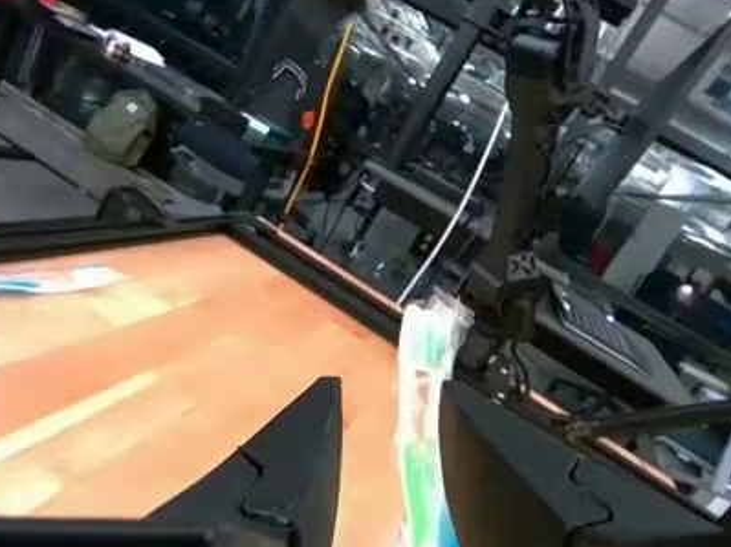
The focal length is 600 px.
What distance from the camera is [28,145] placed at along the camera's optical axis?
3.149 meters

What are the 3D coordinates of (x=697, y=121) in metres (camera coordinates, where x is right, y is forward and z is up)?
(1.767, 3.289, 0.809)

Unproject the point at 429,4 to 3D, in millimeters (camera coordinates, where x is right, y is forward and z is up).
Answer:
(348, 3352, 1481)

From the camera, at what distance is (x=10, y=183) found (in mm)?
2662

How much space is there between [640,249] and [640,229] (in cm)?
11.3

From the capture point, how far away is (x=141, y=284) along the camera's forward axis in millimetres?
538

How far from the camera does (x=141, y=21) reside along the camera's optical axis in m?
3.817

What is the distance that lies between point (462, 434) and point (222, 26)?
4.060 m

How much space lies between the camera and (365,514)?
1.330ft

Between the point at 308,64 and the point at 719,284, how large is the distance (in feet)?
8.319

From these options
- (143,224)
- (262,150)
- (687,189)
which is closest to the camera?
(143,224)

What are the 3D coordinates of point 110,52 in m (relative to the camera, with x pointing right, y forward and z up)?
(-0.935, 2.152, 0.811)

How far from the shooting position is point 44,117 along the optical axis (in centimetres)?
373.3

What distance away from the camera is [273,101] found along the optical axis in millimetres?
3180

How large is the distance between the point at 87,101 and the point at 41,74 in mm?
391

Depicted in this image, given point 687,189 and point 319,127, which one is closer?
point 319,127

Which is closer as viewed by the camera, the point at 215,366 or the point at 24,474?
the point at 24,474

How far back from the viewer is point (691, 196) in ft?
10.917

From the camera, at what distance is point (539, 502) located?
2.55 inches

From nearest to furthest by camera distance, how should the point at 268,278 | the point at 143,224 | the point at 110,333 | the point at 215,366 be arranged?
the point at 110,333, the point at 215,366, the point at 143,224, the point at 268,278

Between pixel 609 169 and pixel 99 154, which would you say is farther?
pixel 99 154

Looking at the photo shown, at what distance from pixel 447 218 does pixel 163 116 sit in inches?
113.27

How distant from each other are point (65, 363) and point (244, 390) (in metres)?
0.140
